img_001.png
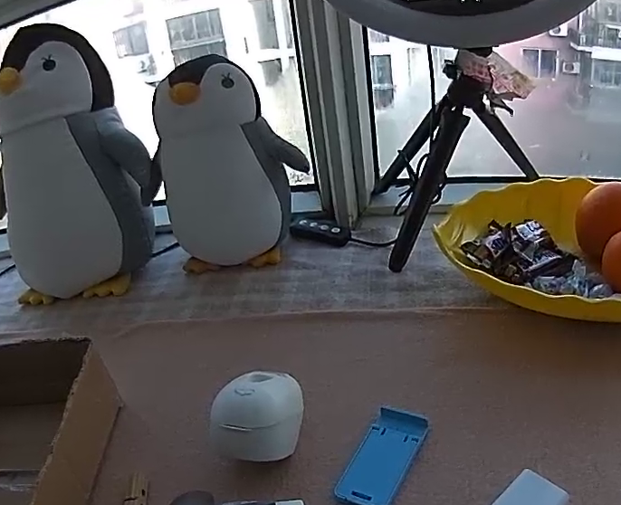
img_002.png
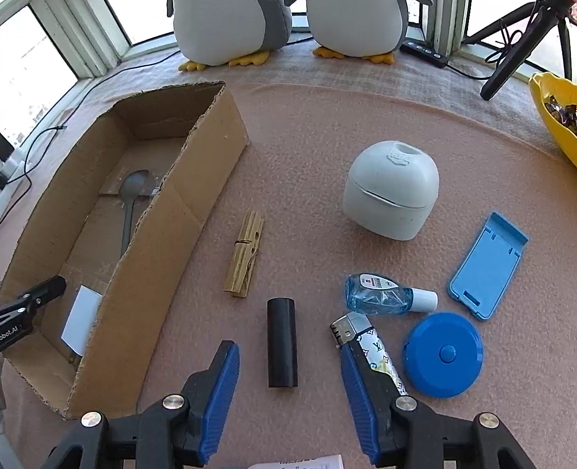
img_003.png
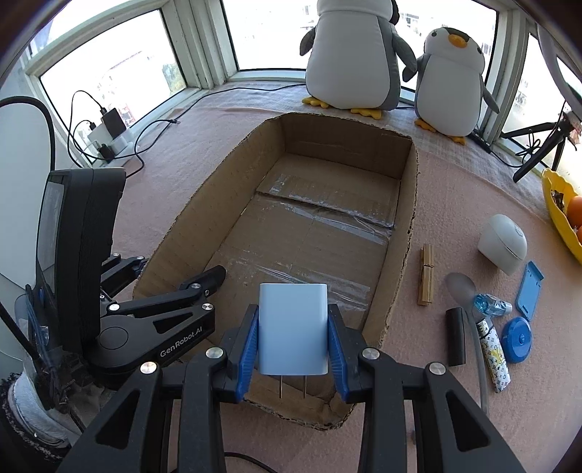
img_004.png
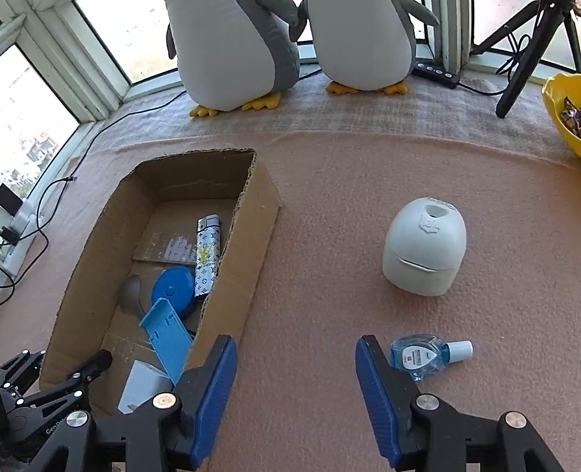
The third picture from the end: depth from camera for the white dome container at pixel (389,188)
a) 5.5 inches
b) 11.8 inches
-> a
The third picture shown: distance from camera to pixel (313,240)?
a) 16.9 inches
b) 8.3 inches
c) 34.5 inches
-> b
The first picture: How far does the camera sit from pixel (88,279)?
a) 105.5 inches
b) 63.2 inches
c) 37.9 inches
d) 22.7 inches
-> d
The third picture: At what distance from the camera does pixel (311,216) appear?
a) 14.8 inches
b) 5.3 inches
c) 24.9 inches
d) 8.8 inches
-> d
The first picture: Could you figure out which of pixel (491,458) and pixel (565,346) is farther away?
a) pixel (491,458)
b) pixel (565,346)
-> b
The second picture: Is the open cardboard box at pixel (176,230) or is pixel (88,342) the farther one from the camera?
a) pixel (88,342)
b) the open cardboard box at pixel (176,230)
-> b
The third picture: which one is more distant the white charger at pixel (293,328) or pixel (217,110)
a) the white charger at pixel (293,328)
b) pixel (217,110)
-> b
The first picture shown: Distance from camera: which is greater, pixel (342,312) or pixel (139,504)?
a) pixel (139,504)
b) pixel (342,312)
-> b
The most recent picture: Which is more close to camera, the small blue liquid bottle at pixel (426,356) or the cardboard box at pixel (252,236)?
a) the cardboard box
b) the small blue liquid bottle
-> b
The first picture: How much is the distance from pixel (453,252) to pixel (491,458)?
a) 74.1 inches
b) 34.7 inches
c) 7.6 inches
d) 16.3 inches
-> c
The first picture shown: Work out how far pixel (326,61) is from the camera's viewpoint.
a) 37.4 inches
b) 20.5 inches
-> b
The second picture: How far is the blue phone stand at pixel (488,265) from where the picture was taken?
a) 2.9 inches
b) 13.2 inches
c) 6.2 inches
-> c
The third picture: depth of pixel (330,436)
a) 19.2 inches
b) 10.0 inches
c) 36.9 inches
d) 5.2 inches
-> d
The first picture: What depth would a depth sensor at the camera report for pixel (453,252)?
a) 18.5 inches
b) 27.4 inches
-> a
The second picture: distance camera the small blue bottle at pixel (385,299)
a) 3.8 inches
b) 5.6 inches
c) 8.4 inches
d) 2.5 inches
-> b
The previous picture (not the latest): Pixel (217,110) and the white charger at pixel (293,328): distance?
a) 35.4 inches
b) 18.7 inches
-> b
